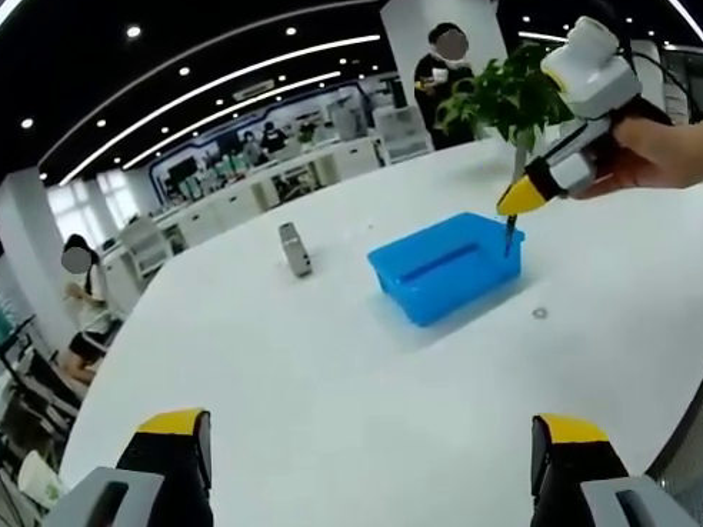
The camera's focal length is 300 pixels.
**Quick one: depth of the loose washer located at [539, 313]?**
The loose washer located at [539, 313] sits about 10.4in away.

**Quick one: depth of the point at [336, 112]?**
The point at [336, 112] sits about 125.5in away.

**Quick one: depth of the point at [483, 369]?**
The point at [483, 369] sits about 9.3in away.

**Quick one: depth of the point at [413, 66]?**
The point at [413, 66] sits about 120.8in away.

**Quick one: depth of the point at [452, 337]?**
The point at [452, 337] sits about 11.2in away.

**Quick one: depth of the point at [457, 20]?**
The point at [457, 20] sits about 92.6in away.

